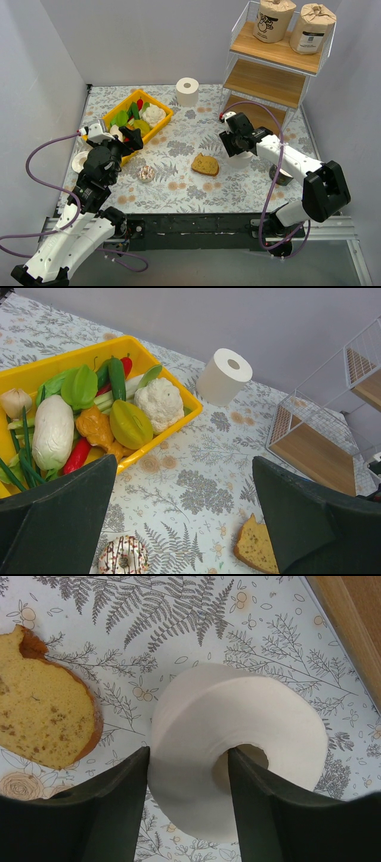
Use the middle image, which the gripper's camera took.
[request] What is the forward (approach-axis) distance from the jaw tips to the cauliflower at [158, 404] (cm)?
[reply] 23.5cm
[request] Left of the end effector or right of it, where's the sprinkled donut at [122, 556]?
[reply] left
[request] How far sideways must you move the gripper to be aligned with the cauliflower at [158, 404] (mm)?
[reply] 51mm to the left
